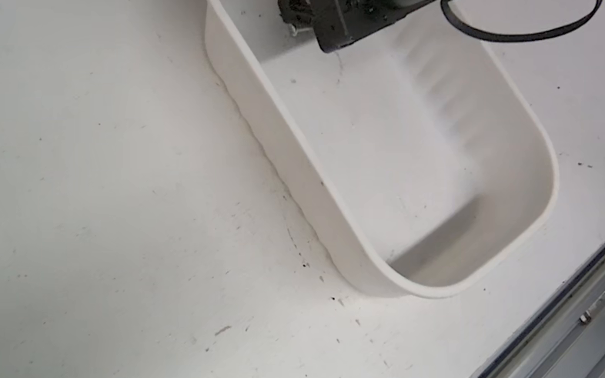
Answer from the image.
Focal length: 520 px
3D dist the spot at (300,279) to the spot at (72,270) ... 0.13 meters
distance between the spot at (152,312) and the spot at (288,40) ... 0.20 meters
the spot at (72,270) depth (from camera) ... 0.28 meters
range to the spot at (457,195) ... 0.38 meters
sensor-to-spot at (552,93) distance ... 0.45 meters
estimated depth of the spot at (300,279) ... 0.32 meters
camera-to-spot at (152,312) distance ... 0.29 meters
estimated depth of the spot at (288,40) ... 0.38 meters
